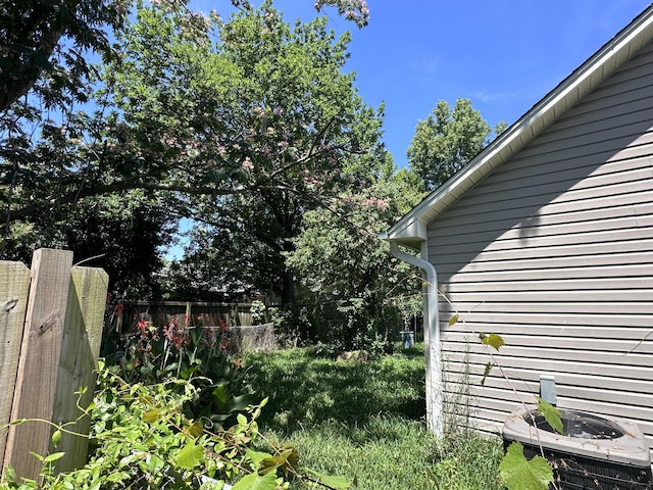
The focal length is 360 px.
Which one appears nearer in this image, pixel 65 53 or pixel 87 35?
pixel 87 35

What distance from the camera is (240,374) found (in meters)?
3.56

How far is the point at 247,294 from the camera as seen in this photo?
16.6m

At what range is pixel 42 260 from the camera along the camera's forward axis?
102 cm

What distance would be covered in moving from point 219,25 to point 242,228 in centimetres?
1033

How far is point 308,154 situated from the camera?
215 inches

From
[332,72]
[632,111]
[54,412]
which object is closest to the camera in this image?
[54,412]

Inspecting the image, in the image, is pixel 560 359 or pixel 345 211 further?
pixel 345 211

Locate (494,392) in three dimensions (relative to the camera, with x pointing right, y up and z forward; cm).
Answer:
(183, -161, 392)

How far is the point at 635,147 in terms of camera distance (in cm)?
346

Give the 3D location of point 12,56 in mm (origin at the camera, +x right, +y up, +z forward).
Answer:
(-3204, 1922, 3672)

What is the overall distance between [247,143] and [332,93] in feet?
33.6

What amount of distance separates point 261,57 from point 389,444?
1470 cm

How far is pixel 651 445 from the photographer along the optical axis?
10.1ft

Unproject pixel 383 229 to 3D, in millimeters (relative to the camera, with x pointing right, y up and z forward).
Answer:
(1099, 307, 6977)

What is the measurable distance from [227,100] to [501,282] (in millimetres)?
11492

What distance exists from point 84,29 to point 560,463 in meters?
5.84

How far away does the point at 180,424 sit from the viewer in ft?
4.01

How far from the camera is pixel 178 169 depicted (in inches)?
219

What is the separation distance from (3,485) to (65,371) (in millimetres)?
287

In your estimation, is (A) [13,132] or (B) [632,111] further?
(A) [13,132]

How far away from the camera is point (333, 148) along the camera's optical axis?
221 inches

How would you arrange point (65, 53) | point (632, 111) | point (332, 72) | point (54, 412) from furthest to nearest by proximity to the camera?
1. point (332, 72)
2. point (65, 53)
3. point (632, 111)
4. point (54, 412)
